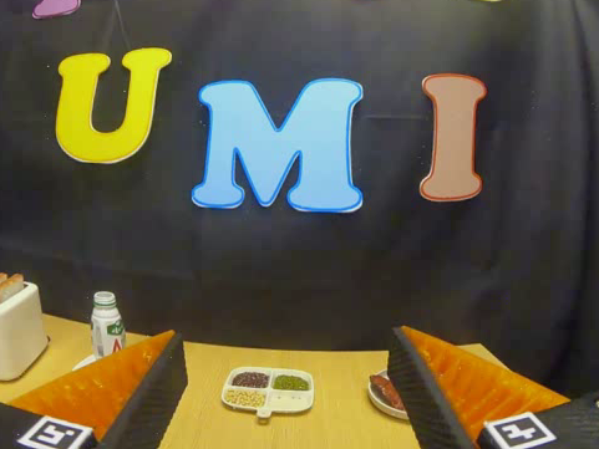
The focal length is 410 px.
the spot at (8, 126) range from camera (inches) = 34.1
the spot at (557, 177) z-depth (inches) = 30.4
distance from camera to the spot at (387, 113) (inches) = 31.7
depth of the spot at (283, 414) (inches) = 23.3
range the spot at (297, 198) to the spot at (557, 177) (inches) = 22.9
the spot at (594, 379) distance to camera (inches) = 26.1
